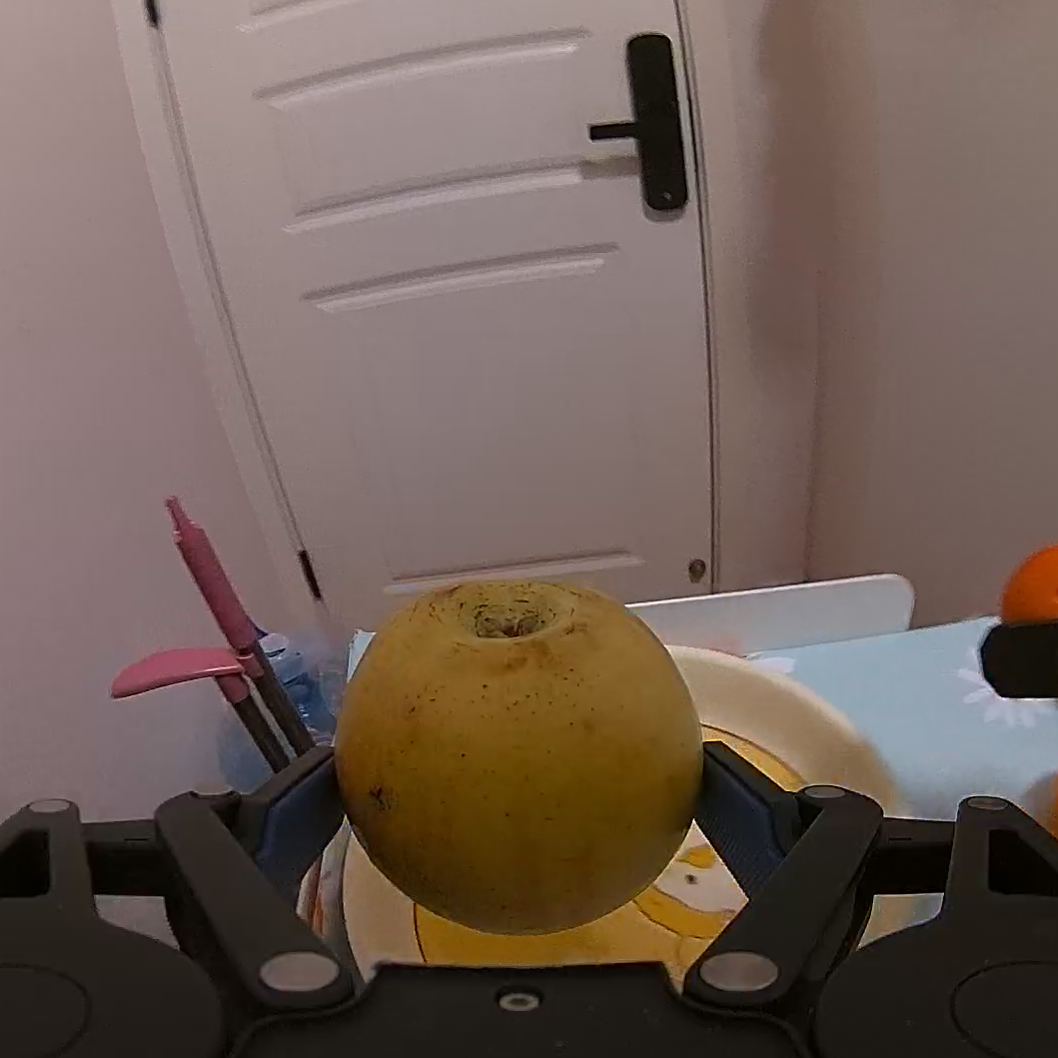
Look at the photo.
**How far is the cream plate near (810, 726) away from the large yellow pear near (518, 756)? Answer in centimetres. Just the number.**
20.7

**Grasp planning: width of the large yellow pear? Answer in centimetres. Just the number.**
6.7

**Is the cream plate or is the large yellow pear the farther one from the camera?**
cream plate

